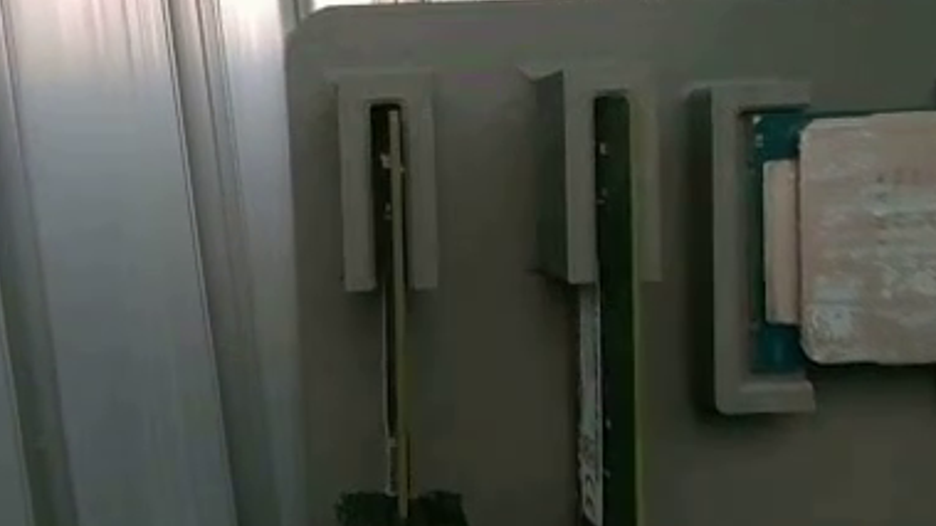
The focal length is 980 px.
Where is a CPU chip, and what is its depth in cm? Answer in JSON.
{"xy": [902, 240], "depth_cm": 16.4}
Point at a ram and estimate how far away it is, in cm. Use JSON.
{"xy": [391, 300], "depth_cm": 16.1}
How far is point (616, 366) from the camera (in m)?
0.158
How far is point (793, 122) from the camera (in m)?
0.166
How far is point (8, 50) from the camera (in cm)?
18.7
